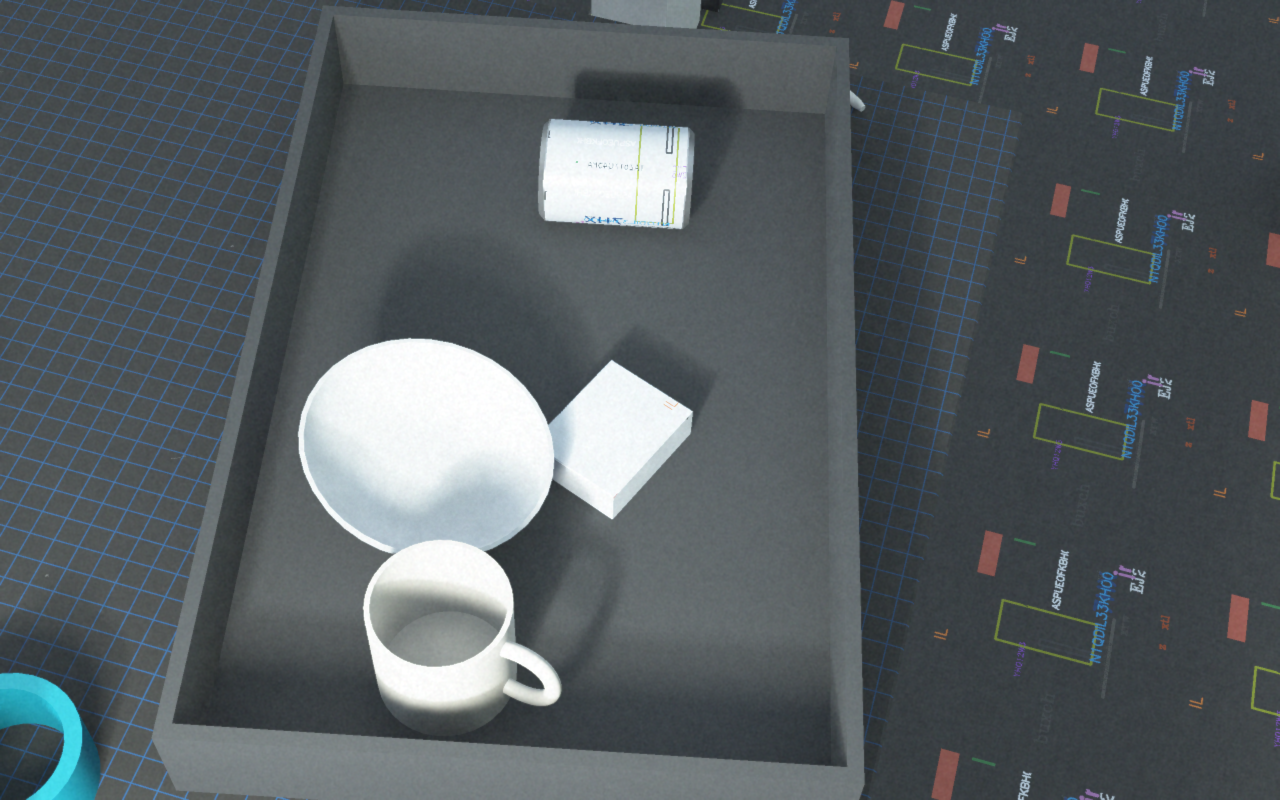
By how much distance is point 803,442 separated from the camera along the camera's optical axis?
1.189m

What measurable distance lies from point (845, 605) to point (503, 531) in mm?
219

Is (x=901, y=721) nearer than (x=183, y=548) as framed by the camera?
No

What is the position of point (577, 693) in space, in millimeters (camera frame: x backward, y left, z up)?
(-1076, 39, -182)

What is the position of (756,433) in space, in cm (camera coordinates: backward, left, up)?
(-119.2, -8.0, -2.3)

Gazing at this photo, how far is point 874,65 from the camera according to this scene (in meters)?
2.721

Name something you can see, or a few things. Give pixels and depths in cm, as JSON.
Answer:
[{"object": "can", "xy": [616, 173], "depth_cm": 123.9}, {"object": "mug", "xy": [448, 627], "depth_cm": 109.4}]

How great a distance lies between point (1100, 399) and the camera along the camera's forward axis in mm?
2363

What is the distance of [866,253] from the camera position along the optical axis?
4.240 ft

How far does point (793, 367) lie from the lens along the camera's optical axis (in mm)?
1226

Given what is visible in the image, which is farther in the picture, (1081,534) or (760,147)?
(1081,534)

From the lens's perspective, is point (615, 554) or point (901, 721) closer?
point (615, 554)

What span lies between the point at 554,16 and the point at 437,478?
18.90 inches

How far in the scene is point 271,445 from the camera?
3.851ft

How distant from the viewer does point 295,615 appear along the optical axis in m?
1.100

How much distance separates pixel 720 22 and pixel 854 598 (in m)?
1.872

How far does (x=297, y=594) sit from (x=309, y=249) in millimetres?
287

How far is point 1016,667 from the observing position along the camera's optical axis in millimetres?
2125
